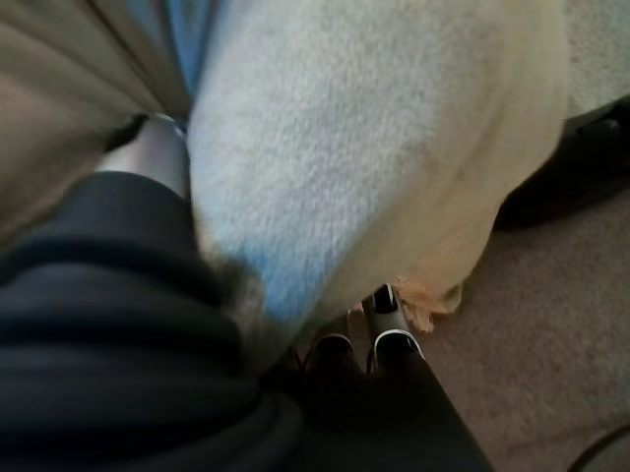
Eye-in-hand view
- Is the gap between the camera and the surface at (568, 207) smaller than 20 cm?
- No
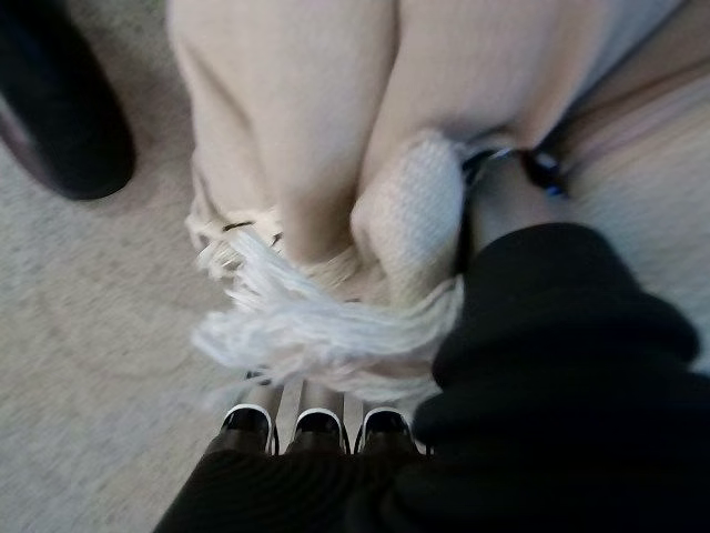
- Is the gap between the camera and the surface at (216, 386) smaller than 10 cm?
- No
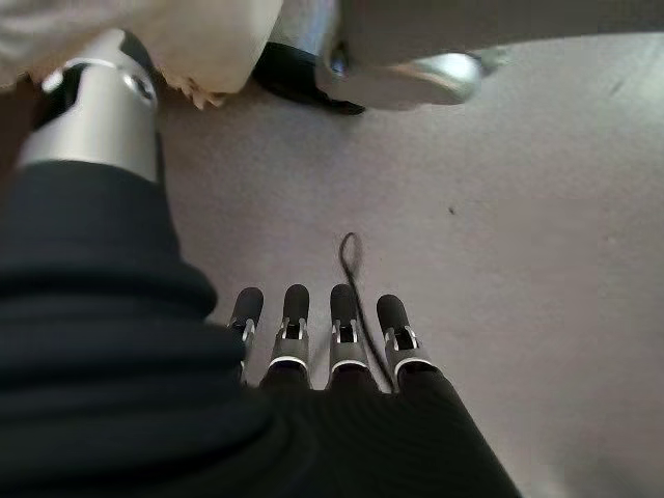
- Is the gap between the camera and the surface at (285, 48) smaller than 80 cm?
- Yes
